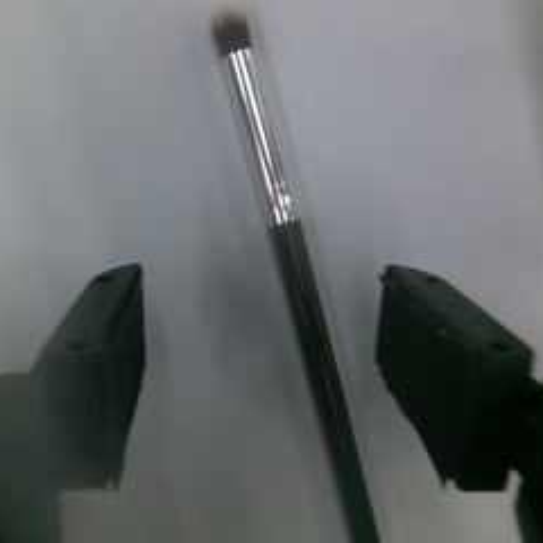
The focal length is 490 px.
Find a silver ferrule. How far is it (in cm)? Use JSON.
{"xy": [238, 62], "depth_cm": 11.7}
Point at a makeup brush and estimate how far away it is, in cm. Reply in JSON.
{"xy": [231, 28], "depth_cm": 11.2}
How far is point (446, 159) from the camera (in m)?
0.116
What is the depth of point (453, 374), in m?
0.071
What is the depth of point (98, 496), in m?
0.138
